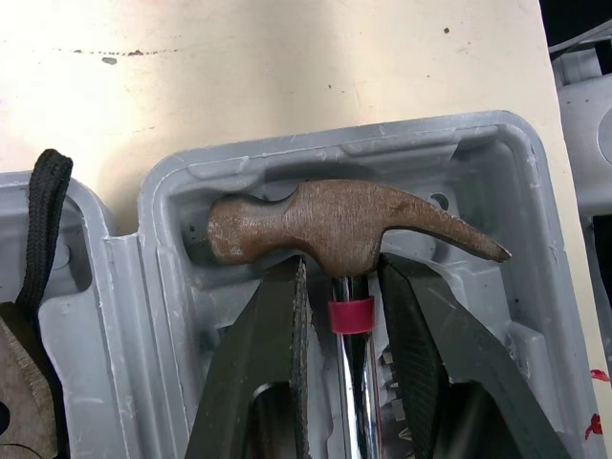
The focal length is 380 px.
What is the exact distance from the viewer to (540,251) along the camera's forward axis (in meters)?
0.11

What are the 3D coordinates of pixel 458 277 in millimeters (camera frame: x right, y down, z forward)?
(47, 15, 117)

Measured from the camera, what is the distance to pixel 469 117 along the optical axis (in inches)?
4.29

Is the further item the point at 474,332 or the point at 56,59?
the point at 56,59

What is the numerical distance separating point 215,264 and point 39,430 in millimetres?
58

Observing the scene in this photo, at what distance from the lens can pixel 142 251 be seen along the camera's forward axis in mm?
95

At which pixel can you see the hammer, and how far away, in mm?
(334,224), 97 mm

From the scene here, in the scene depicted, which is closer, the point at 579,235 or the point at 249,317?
the point at 249,317

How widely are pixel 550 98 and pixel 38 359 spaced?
0.18 meters

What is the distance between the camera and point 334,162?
105 mm

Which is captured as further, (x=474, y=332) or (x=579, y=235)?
(x=579, y=235)

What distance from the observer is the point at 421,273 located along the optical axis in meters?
0.09

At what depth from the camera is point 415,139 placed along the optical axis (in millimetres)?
106

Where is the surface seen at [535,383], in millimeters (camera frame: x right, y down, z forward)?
(68, 46, 111)

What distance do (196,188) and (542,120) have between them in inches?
4.82

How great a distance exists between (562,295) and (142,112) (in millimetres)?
140

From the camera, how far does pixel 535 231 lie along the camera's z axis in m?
0.11

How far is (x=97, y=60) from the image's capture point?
11.7cm
